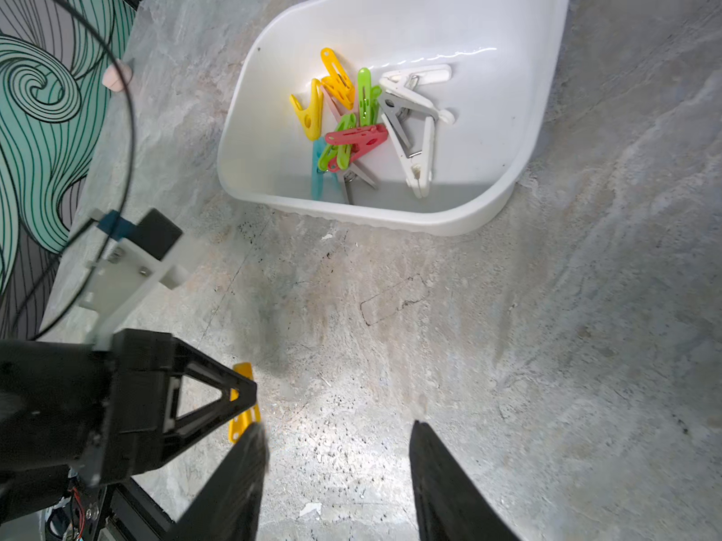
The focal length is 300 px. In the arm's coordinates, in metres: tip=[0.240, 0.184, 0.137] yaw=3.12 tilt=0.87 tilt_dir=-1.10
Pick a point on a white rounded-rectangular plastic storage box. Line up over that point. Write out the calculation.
White rounded-rectangular plastic storage box: at (496, 40)
Where the gripper would land: (427, 397)
Error right in the picture ~ 0.069 m
Error up in the picture ~ 0.232 m
Picture right, in the arm's axes = (cos(yaw), sin(yaw)) = (cos(3.12), sin(3.12)) = (-1.000, 0.022)
Picture up, in the arm's axes = (-sin(yaw), cos(yaw)) = (-0.022, -1.000)
Move = error right * picture right + error up * picture up = 0.069 * (-1.000, 0.022) + 0.232 * (-0.022, -1.000) = (-0.074, -0.230) m
Target = tip + move = (0.240, 0.184) + (-0.074, -0.230) = (0.166, -0.046) m
Length of the move = sqrt((-0.074)**2 + (-0.230)**2) = 0.242 m
Lined up before moving (within 0.02 m)? 0.242 >= 0.02, so no
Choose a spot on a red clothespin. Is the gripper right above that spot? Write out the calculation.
Red clothespin: at (367, 138)
Where the gripper would land: (427, 397)
Error right in the picture ~ -0.031 m
Error up in the picture ~ 0.188 m
Picture right, in the arm's axes = (cos(yaw), sin(yaw)) = (cos(3.12), sin(3.12)) = (-1.000, 0.022)
Picture up, in the arm's axes = (-sin(yaw), cos(yaw)) = (-0.022, -1.000)
Move = error right * picture right + error up * picture up = -0.031 * (-1.000, 0.022) + 0.188 * (-0.022, -1.000) = (0.027, -0.189) m
Target = tip + move = (0.240, 0.184) + (0.027, -0.189) = (0.267, -0.005) m
Length of the move = sqrt(0.027**2 + (-0.189)**2) = 0.191 m
Lined up (within 0.02 m)? 0.191 >= 0.02, so no
